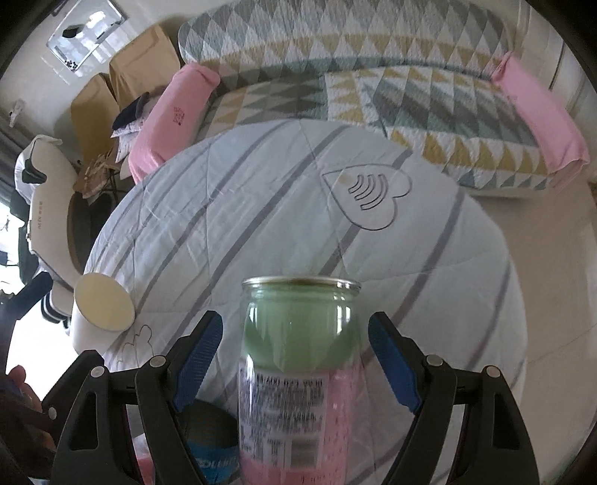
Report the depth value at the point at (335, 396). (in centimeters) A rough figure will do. 9
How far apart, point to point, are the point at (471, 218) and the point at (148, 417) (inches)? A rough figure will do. 9
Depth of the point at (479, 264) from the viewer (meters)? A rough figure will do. 0.13
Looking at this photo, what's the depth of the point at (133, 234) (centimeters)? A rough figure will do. 22
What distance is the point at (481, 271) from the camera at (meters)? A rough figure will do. 0.13
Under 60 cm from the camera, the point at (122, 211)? Yes
